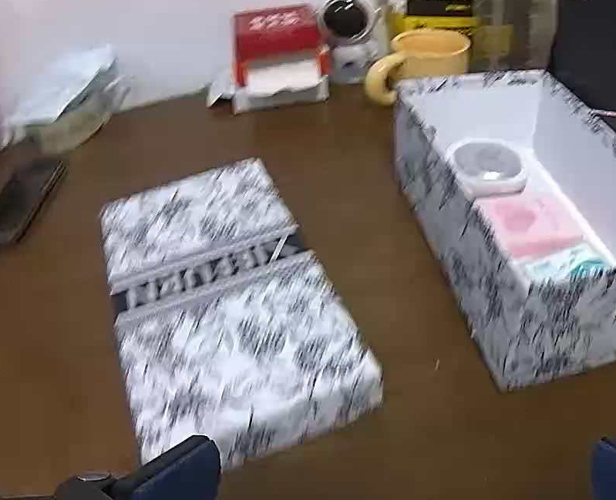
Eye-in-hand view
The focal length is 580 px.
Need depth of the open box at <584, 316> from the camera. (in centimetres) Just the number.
32.4
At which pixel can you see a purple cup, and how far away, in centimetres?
purple cup not found
